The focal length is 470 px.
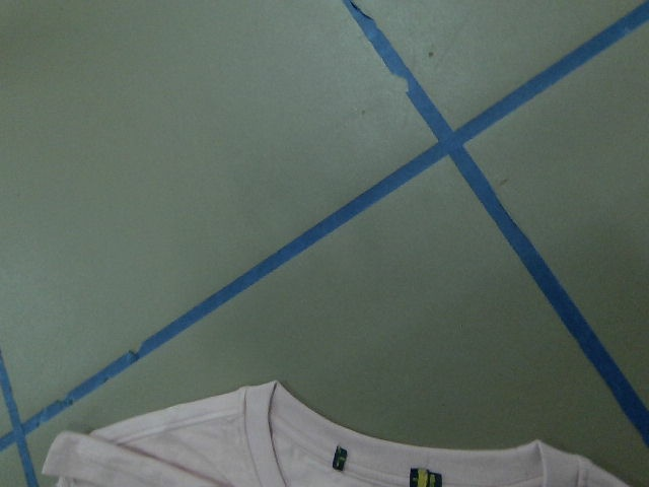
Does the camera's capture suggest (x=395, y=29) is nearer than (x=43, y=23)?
Yes

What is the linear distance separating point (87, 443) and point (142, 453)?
0.158 feet

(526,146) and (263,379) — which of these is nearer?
(526,146)

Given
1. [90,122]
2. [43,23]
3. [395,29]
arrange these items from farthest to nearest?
[43,23] → [90,122] → [395,29]

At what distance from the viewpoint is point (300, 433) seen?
28.9 centimetres

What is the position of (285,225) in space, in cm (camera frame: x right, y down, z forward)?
(-2.7, -1.1, 31.6)

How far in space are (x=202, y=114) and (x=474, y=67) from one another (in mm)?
197

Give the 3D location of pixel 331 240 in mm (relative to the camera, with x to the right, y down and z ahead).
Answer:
(3, -1, 303)

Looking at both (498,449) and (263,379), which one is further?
(263,379)

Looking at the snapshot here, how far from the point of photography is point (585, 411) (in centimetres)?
24.0

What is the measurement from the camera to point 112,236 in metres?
0.37

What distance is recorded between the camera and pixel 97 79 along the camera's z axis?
1.317 feet

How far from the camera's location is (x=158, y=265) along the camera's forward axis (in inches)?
13.66

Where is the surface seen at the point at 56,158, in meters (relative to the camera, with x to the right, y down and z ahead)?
(-0.232, -0.072, 0.403)

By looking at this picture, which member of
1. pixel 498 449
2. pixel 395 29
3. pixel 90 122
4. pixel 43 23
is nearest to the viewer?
pixel 498 449

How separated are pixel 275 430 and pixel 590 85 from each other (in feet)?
0.91

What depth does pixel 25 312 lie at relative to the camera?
0.39 m

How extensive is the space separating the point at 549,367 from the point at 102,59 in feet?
1.36

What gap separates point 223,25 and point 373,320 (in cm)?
25.3

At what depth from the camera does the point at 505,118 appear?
0.28m

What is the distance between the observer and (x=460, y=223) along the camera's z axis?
0.908 ft

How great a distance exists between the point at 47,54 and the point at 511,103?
0.41 m

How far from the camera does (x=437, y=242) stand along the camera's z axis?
0.28 m
